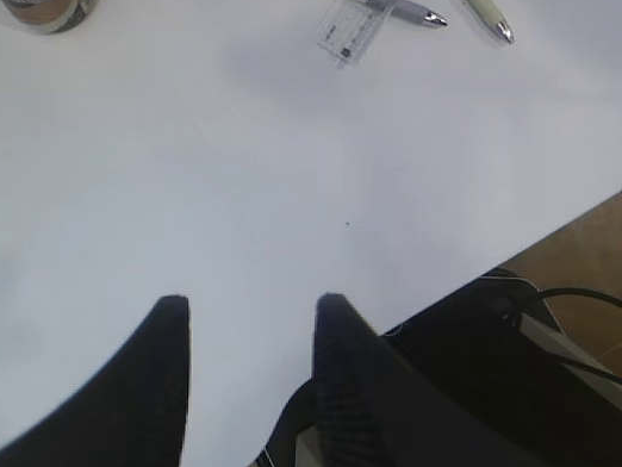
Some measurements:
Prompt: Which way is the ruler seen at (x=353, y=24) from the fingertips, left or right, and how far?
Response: right 71 millimeters

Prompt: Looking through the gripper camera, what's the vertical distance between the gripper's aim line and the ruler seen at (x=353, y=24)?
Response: up 30 millimeters

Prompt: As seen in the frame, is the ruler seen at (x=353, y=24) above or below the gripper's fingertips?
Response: above

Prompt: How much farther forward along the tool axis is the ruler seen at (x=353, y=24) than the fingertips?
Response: 306 millimeters

